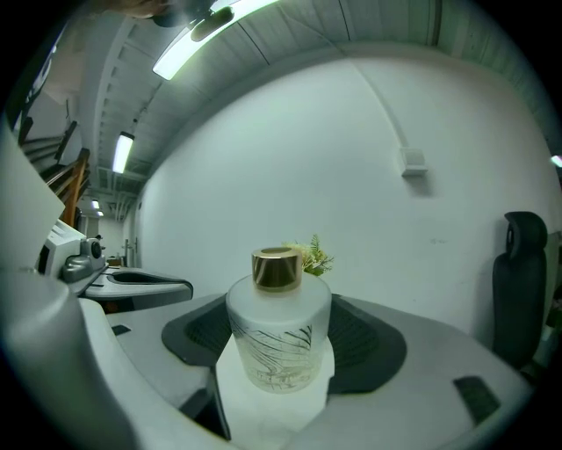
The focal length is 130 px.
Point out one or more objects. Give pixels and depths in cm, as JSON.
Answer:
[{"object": "small container", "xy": [278, 338], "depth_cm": 6.0}]

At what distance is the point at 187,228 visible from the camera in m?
0.852

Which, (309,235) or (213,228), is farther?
(213,228)

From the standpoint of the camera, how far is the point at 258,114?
679 mm

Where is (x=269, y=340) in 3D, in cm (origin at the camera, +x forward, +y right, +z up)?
(6.1, -0.7, -6.5)

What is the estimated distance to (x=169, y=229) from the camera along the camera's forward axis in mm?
1006

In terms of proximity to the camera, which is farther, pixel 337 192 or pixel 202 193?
pixel 202 193

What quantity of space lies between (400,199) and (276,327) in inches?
20.23

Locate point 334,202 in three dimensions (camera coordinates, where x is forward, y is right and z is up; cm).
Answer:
(44.9, 18.9, 8.0)

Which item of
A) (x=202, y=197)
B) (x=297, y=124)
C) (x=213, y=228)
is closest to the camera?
(x=297, y=124)

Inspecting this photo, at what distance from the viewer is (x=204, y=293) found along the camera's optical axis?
709 mm

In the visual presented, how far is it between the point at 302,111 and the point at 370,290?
0.837m

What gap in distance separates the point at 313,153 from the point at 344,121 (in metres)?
0.208

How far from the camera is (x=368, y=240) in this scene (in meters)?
0.387

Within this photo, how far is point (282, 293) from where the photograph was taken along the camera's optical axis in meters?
0.080

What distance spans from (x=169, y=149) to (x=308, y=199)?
2.108 m

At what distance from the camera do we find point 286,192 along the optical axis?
0.535 metres

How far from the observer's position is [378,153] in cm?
39.1
